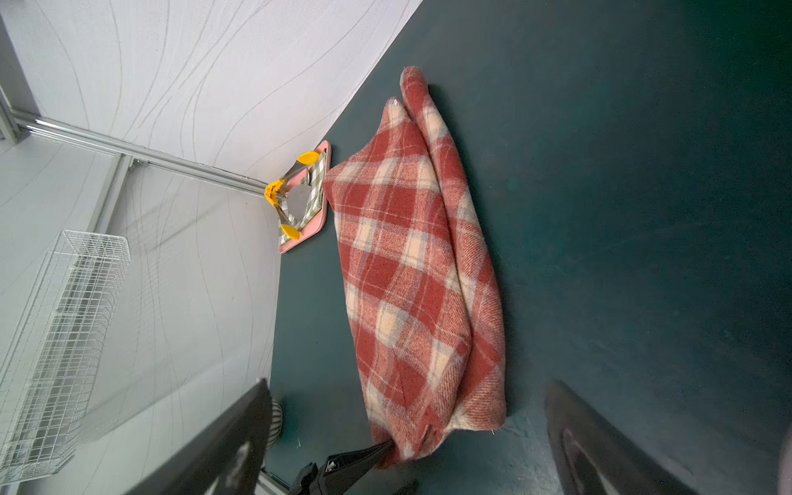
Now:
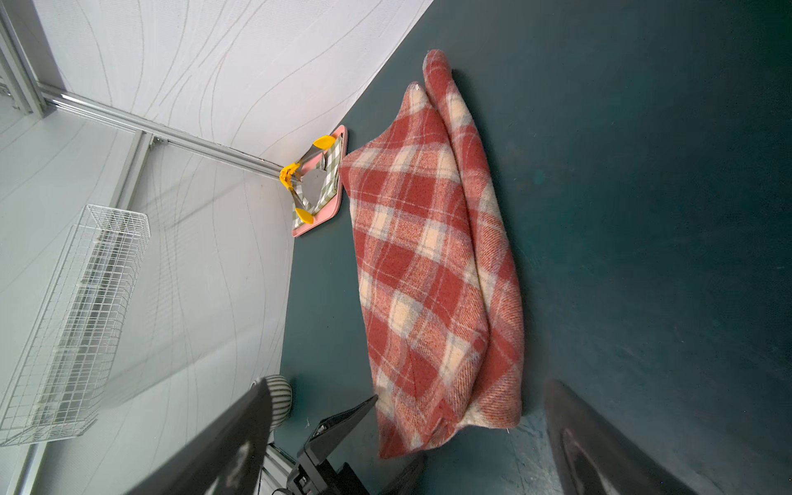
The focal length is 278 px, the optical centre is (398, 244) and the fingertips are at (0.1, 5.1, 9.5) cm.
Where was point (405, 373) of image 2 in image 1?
[394, 384]
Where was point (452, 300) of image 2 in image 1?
[436, 306]
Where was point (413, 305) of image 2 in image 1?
[399, 314]
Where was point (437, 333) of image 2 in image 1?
[423, 341]
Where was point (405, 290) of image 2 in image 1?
[390, 299]
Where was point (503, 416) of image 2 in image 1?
[487, 418]
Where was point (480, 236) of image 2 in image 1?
[460, 242]
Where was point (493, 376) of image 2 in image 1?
[476, 379]
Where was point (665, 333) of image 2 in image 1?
[632, 325]
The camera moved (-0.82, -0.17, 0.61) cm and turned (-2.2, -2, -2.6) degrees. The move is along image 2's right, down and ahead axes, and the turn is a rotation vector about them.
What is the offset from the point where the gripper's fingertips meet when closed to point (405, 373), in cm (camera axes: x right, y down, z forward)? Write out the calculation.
Same point in image 1: (394, 384)
Lens distortion: small
Without the rotation = (394, 384) rotated by (2.2, 2, 2.6) degrees = (398, 371)
Parallax in x = 398 - 405 = -7 px, too small to triangulate
Depth ~ 31.4 cm
Right of the camera ~ 0.8 cm
Down from the camera ~ 13.7 cm
Offset = (right, down, depth) - fingertips = (0.8, 13.7, 31.4) - (0.1, 5.1, 9.5) = (0.7, 8.6, 21.9) cm
Between the fingers? no
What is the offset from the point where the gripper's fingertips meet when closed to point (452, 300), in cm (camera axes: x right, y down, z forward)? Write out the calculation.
Same point in image 1: (436, 306)
Lens distortion: small
Without the rotation = (436, 306) rotated by (2.2, 2, 2.6) degrees = (443, 297)
Parallax in x = 443 - 452 = -9 px, too small to triangulate
Depth ~ 28.0 cm
Right of the camera ~ 5.5 cm
Down from the camera ~ 5.2 cm
Offset = (right, down, depth) - fingertips = (5.5, 5.2, 28.0) - (0.1, 5.1, 9.5) = (5.4, 0.1, 18.5) cm
Between the fingers? no
